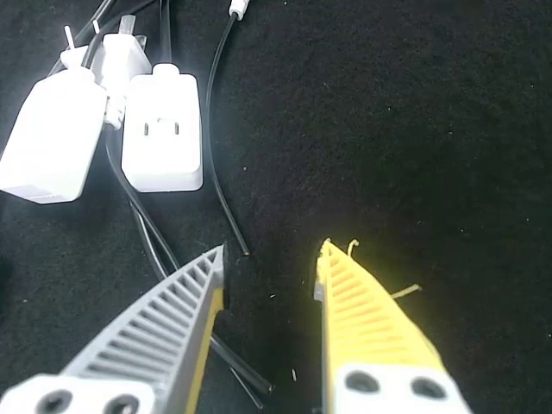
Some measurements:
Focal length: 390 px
The estimated depth of the white rectangular outlet socket from the camera is 16 cm.
For the white rectangular outlet socket, the width is 3 cm.
Measured along its longest side, the white rectangular outlet socket is about 6 cm.
